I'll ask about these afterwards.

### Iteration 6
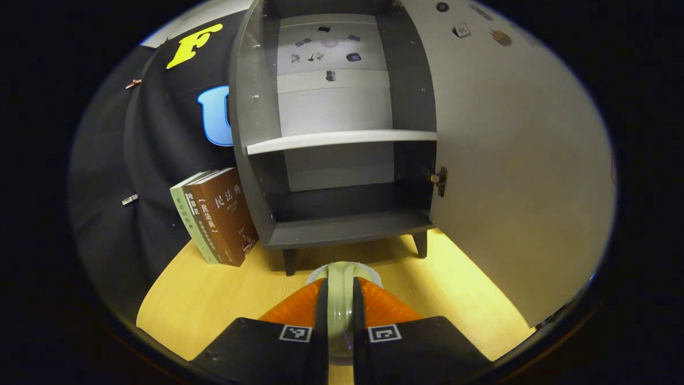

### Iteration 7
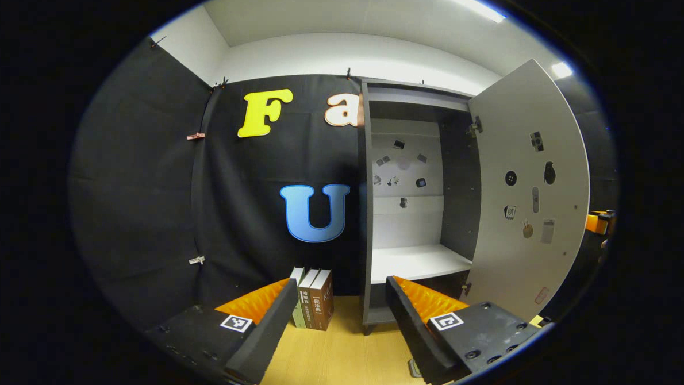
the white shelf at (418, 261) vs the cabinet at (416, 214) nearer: the white shelf
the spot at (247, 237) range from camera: 30.7 inches
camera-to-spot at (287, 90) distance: 31.9 inches
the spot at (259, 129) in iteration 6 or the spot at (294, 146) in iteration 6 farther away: the spot at (259, 129) in iteration 6
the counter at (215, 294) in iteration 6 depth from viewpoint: 11.7 inches
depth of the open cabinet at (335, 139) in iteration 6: 10.7 inches
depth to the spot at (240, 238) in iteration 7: 30.5 inches
